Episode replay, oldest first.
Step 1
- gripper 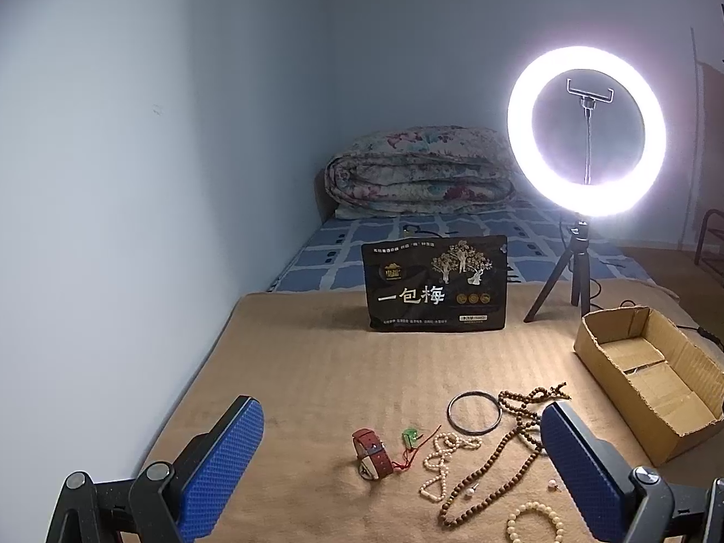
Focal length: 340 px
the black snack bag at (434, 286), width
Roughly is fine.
Close to 16 cm.
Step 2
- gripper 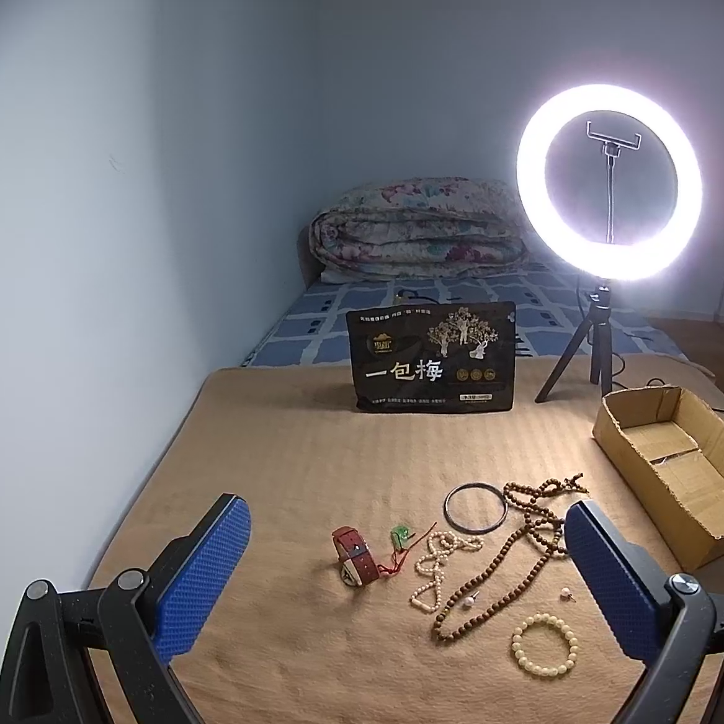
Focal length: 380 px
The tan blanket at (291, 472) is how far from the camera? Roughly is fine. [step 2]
Somewhere near 46 cm.
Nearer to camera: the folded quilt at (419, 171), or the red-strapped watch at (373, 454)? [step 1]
The red-strapped watch, by the look of it.
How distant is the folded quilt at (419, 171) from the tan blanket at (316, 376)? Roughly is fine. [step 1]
roughly 91 cm
